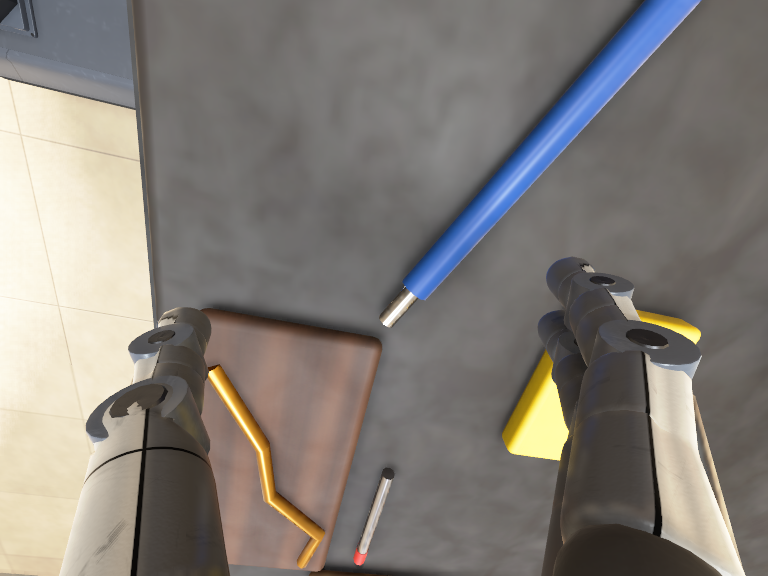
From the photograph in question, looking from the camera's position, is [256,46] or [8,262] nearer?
[256,46]

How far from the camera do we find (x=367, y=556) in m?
0.353

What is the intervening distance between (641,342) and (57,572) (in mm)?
3288

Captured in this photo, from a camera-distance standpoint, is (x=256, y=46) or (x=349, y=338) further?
(x=349, y=338)

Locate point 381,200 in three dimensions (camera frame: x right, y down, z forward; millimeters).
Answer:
(-2, -53, 193)

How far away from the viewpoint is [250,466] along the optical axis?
0.266m

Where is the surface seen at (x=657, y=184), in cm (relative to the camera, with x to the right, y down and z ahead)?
(16.6, -6.3, 19.3)

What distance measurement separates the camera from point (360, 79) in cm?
16.6

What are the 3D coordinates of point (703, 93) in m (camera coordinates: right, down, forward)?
(0.175, -0.106, 0.173)

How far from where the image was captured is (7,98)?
923 millimetres

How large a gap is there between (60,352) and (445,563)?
1667mm

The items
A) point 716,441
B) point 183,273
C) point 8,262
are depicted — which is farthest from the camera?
point 8,262

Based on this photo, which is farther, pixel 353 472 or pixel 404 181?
pixel 353 472

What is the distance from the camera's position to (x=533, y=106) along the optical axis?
174 mm

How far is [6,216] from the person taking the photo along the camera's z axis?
106.1 centimetres

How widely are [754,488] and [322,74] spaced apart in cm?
53.7

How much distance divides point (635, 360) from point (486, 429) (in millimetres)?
244

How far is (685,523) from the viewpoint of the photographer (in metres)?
0.037

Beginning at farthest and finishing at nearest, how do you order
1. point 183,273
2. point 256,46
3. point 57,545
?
point 57,545 > point 183,273 > point 256,46

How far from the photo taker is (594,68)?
15.5cm

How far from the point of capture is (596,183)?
0.192 meters

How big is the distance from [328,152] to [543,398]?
225 mm

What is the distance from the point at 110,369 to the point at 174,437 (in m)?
1.707
